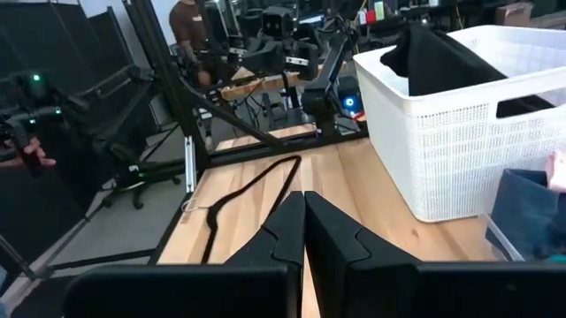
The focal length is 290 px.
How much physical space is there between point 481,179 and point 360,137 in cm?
38.3

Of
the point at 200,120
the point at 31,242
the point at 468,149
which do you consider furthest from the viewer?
the point at 31,242

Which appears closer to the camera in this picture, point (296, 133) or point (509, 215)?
point (509, 215)

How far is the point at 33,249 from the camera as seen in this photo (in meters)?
2.06

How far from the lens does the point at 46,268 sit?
2.02 m

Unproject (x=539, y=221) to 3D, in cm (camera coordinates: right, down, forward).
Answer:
(27.3, 6.5, 30.0)

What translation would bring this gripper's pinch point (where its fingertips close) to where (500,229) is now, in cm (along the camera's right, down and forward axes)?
(24.0, 6.2, 21.6)

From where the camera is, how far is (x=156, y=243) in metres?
2.00

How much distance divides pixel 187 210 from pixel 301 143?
13.30 inches

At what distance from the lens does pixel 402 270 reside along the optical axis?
0.137ft

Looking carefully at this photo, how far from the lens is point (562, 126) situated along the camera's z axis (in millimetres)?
360

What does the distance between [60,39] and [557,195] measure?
3.37 meters

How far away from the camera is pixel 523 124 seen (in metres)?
0.36

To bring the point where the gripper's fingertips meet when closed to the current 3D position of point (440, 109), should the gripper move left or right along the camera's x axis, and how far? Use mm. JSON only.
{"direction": "right", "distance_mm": 185}

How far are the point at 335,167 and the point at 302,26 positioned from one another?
314 mm

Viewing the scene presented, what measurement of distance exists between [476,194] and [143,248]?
2075 millimetres

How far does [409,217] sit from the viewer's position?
473mm

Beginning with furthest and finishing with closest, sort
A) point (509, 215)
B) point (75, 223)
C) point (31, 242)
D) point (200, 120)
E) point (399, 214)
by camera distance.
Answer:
point (75, 223)
point (31, 242)
point (200, 120)
point (399, 214)
point (509, 215)

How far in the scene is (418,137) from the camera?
1.218 ft

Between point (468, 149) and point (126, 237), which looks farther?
point (126, 237)

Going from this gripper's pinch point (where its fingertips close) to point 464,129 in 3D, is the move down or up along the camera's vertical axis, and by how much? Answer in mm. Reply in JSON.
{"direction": "up", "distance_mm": 56}

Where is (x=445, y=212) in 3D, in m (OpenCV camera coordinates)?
(0.251, 0.081, 0.437)

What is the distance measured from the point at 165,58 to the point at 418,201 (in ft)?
2.07

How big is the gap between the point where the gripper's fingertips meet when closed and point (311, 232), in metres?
0.02

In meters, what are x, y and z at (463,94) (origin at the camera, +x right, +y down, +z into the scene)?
(0.217, -0.077, 0.339)

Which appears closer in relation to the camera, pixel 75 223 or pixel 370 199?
pixel 370 199

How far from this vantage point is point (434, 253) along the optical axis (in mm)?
401
